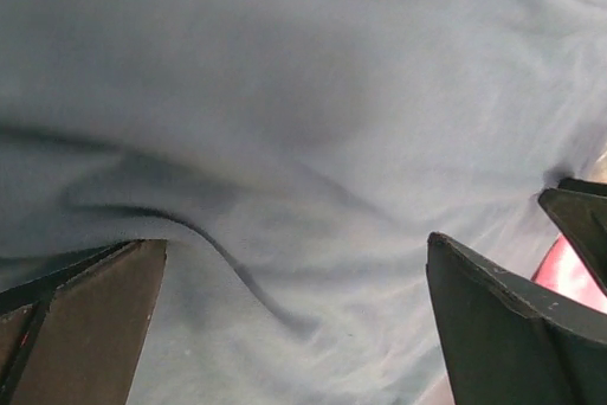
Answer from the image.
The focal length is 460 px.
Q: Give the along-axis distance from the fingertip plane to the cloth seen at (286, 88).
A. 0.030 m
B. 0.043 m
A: B
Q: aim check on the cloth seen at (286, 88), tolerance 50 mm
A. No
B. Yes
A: B
